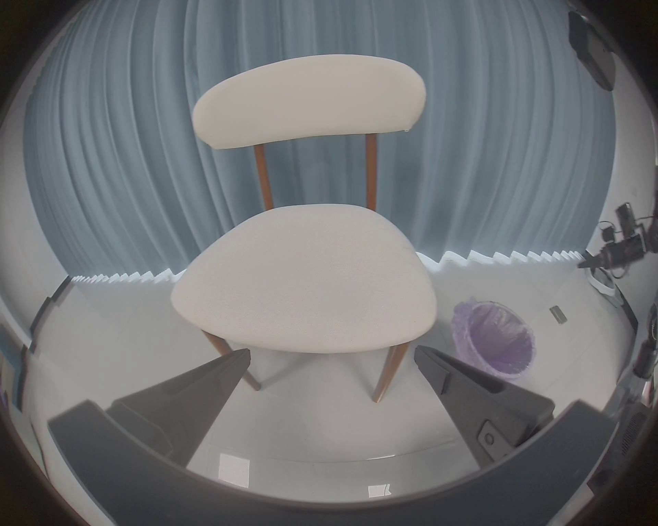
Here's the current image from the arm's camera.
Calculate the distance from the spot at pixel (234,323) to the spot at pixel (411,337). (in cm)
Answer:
20.3
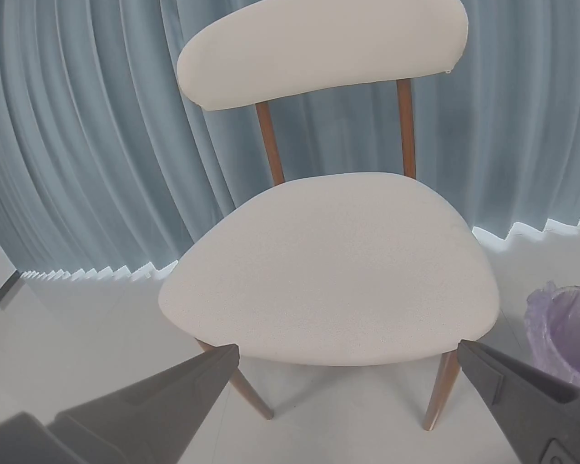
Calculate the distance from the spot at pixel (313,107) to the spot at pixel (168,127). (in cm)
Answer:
46.5
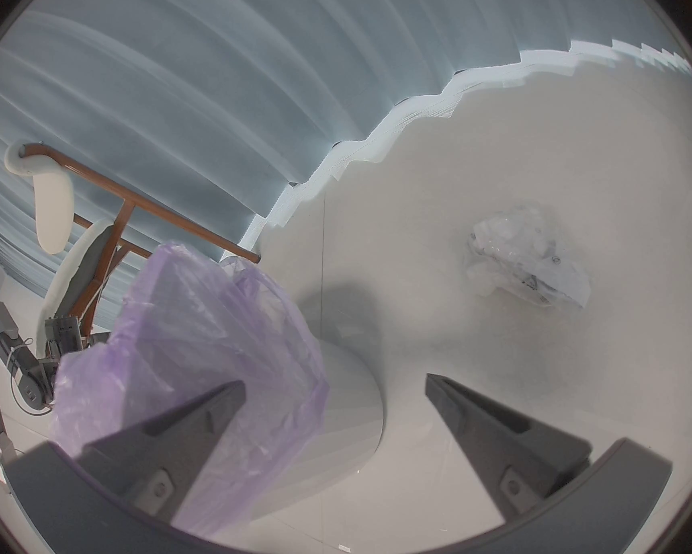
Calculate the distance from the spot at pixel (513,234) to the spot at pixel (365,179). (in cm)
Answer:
35.1
